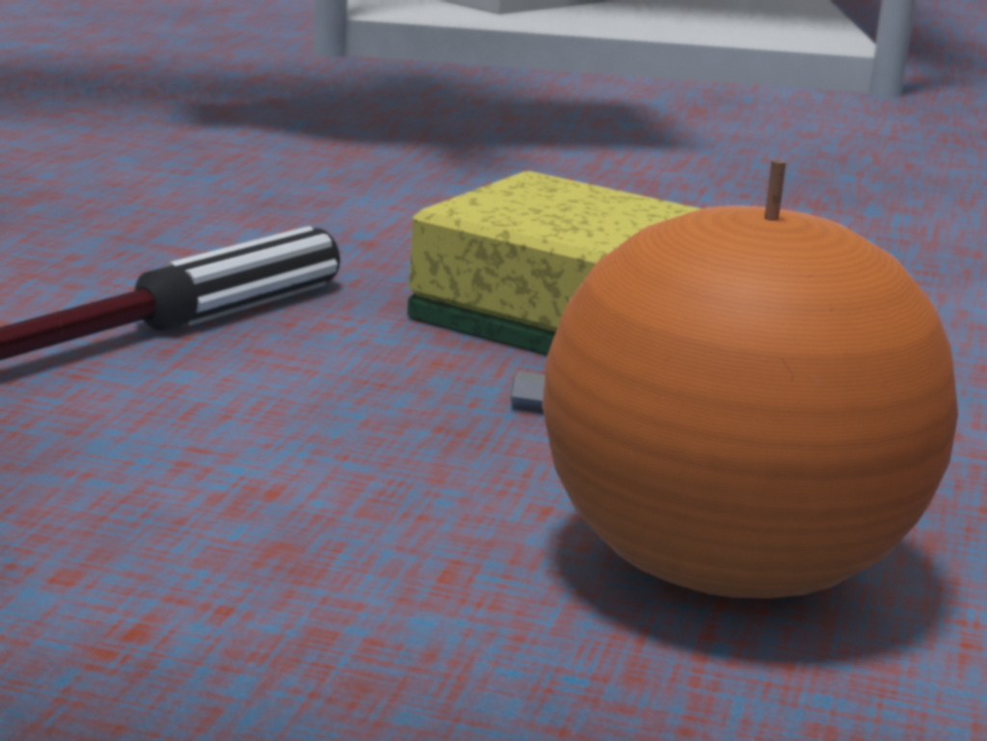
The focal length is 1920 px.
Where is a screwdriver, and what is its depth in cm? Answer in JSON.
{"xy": [192, 290], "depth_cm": 44.6}
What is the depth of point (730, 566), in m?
0.319
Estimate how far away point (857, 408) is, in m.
0.308
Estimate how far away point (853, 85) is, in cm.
77.2
